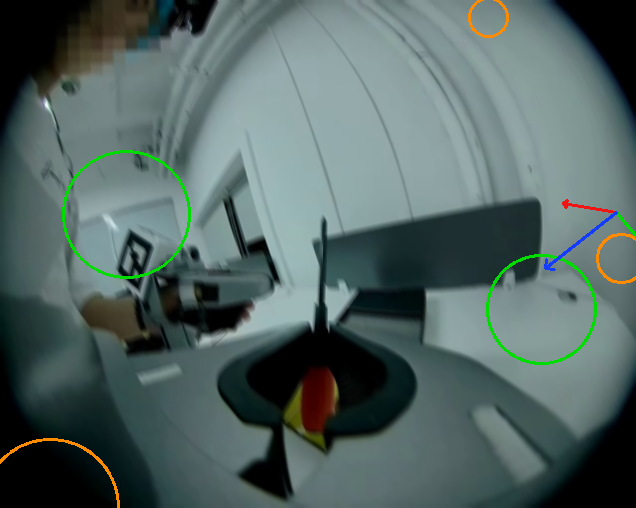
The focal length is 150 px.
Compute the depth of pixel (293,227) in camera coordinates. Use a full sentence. The depth of pixel (293,227) is 84.9 cm.
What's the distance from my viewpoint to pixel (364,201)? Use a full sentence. Seen from the camera, pixel (364,201) lies at a depth of 59.3 cm.
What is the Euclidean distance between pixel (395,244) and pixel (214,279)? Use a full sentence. In the real scene, pixel (395,244) and pixel (214,279) are separated by 47.8 cm, point to point.
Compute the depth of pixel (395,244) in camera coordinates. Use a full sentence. Pixel (395,244) lies at roughly 45.6 cm from the camera.
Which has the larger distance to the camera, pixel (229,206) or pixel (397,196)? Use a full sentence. Comparing pixel (229,206) with pixel (397,196), the object at greater depth is pixel (229,206).
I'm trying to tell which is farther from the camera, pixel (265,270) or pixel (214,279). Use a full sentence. Comparing pixel (214,279) and pixel (265,270), the more distant object is pixel (265,270).
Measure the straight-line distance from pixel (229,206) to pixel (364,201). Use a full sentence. In the real scene, pixel (229,206) and pixel (364,201) are separated by 158.3 cm, point to point.
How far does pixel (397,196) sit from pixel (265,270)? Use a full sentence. Between pixel (265,270) and pixel (397,196), the distance is 86.6 cm.
